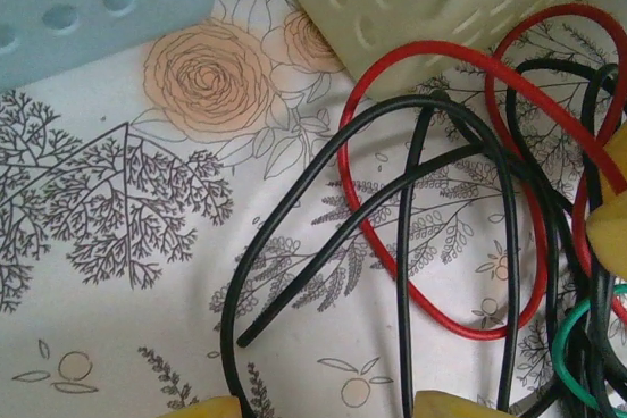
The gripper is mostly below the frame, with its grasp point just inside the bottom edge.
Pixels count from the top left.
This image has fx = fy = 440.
does the gripper's pointing line pass within 2 in of the pale yellow basket @ (365, 17)

no

Say whether the blue basket @ (22, 32) is left of the gripper.

yes

What is the forward (approach-axis) distance from the jaw tips to the pale yellow basket @ (365, 17)?

~3 in

find the forward offset of the blue basket @ (22, 32) from the fingertips along the gripper's pointing direction

~2 in

